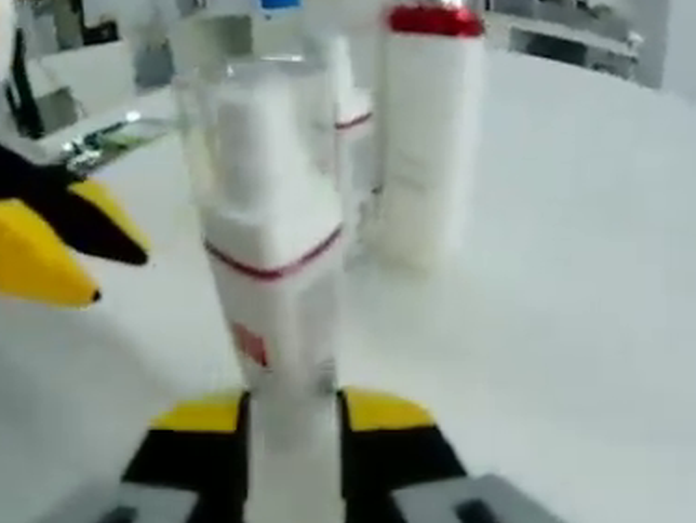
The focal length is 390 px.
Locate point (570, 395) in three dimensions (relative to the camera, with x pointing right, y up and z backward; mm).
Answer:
(97, -60, -142)

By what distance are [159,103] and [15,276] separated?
1.629ft

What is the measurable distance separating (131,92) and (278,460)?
2289mm

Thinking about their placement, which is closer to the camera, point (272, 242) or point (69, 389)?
point (272, 242)

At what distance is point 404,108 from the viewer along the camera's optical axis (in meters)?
0.156

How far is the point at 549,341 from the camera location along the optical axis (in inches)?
6.52

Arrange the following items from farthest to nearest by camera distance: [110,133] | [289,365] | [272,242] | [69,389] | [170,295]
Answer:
[110,133]
[170,295]
[69,389]
[289,365]
[272,242]

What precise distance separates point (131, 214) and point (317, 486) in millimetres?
228

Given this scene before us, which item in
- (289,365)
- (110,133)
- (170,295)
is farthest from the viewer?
(110,133)

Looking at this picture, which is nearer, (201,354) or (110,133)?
(201,354)

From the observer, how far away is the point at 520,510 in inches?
2.23

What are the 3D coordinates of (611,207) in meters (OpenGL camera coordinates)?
(0.209, 0.035, -0.253)

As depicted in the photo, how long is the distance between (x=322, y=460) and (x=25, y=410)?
13.6 cm

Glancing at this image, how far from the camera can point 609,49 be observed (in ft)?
5.362

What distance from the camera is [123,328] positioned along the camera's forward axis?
0.170m

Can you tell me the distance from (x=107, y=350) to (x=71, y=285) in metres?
0.075

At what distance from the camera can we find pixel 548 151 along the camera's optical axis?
330 millimetres

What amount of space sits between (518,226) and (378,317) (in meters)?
0.122

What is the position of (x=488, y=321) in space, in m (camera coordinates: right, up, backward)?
(0.068, -0.030, -0.178)

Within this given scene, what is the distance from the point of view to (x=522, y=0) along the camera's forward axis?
8.119 ft

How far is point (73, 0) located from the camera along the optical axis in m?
3.075

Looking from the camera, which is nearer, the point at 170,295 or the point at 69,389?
the point at 69,389

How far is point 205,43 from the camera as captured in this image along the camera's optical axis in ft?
10.273
